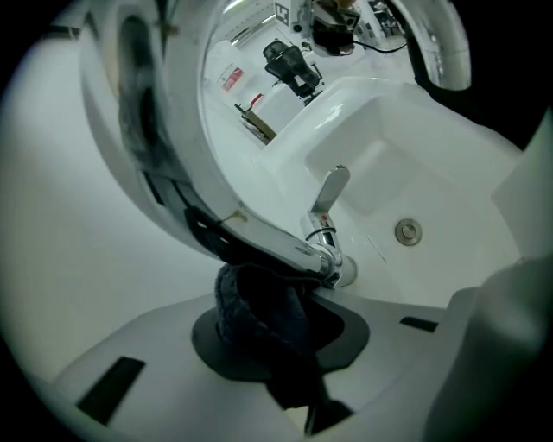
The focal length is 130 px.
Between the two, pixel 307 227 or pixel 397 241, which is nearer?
pixel 307 227

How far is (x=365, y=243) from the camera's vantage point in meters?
0.210

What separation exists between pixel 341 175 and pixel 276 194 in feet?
0.773

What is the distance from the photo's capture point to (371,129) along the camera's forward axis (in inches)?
12.32

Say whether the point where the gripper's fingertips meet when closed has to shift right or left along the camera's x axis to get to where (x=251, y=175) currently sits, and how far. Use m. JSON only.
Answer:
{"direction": "left", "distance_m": 0.082}

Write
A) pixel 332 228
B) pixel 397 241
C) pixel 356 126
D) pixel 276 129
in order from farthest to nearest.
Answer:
1. pixel 276 129
2. pixel 356 126
3. pixel 397 241
4. pixel 332 228

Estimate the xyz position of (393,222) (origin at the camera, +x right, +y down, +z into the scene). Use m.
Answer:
(0.297, 0.008, 0.269)

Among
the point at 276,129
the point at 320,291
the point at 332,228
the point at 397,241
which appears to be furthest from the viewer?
the point at 276,129

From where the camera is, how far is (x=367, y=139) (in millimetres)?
331

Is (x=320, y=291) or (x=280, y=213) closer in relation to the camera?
(x=320, y=291)

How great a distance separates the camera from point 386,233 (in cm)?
27.1

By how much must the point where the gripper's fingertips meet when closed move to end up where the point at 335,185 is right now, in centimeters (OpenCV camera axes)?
(5.9, -9.3, 3.0)

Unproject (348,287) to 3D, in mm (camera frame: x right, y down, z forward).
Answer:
(116, 112, 185)

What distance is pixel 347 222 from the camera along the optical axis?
0.802 ft

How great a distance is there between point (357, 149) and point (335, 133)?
89mm

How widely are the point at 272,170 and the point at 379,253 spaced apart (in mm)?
397

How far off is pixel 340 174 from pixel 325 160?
0.912 ft

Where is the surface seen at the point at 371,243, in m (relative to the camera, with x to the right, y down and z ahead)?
(0.173, 0.046, 0.210)

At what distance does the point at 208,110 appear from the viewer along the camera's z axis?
60.8 centimetres

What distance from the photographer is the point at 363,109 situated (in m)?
0.286

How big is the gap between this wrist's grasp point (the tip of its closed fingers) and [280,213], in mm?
195

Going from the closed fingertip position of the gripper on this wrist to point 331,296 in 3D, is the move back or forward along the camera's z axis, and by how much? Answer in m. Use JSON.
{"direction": "back", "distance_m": 0.033}

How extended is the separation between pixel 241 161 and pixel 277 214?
23.8 centimetres

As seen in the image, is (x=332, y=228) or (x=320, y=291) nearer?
(x=320, y=291)

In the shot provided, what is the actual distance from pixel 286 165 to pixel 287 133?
0.527ft

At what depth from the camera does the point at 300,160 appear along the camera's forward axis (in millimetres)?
374

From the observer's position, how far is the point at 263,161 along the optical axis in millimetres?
493
